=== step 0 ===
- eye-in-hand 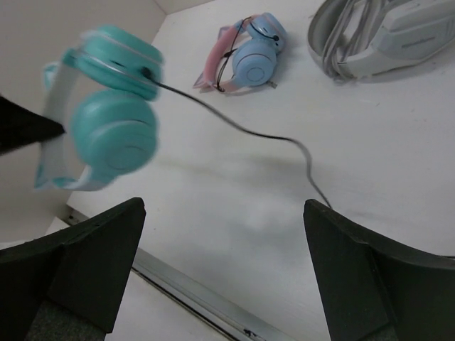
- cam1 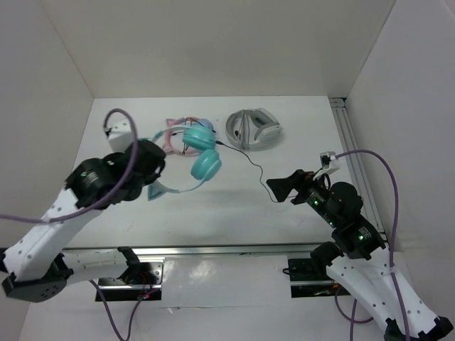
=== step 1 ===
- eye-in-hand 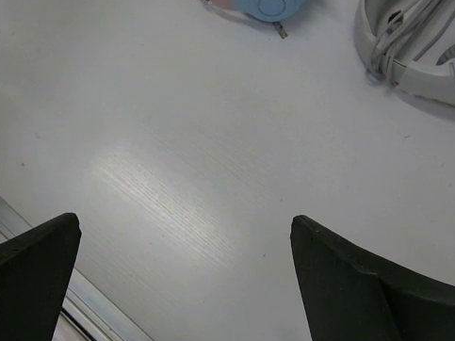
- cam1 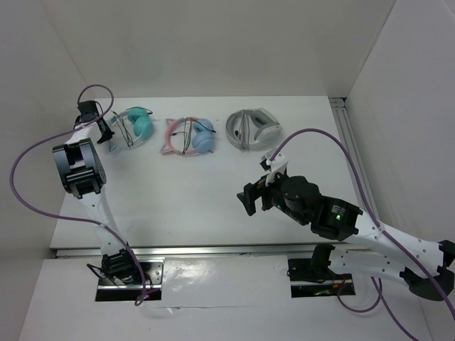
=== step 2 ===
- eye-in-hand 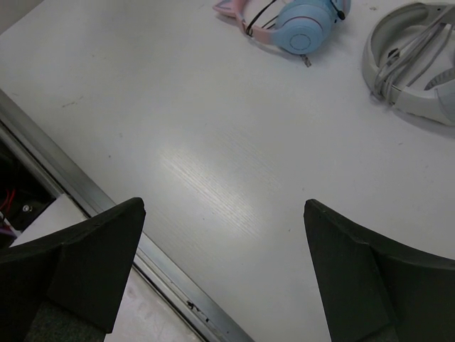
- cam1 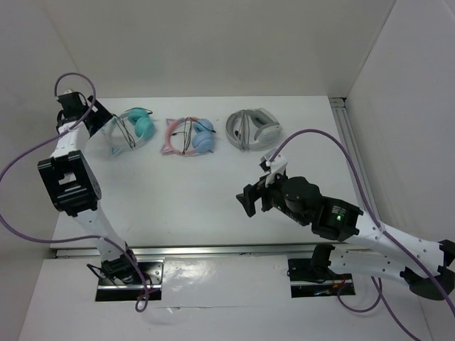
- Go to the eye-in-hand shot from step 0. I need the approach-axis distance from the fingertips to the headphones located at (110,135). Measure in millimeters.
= 97
